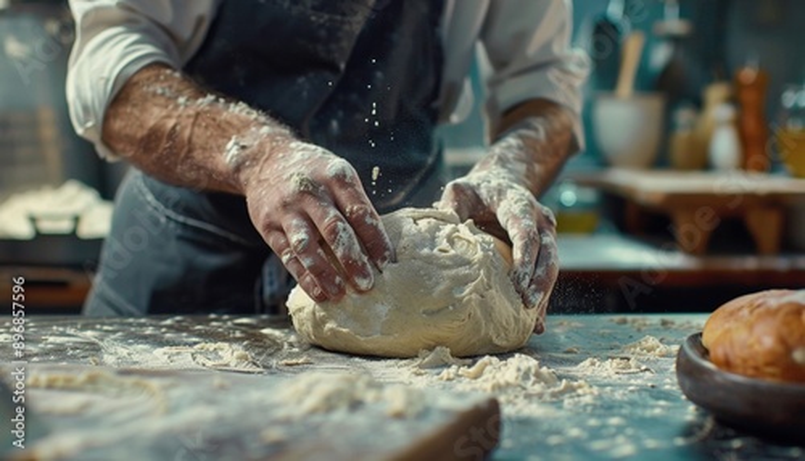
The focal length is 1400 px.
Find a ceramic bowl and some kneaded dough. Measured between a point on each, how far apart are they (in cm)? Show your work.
Ceramic bowl: pixel (628, 128), depth ≈ 267.3 cm
Kneaded dough: pixel (424, 295), depth ≈ 129.7 cm
Offset in the image plane ≈ 48.4 cm
Depth offset = 267.3 - 129.7 = 137.6 cm
Total distance = √(offset in the image plane² + depth offset²) = √(48.4² + 137.6²) = 145.9 cm
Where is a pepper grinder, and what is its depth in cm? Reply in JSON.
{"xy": [752, 116], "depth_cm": 258.5}
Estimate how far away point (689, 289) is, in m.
2.291
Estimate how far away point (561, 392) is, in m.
1.182
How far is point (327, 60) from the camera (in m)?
1.542
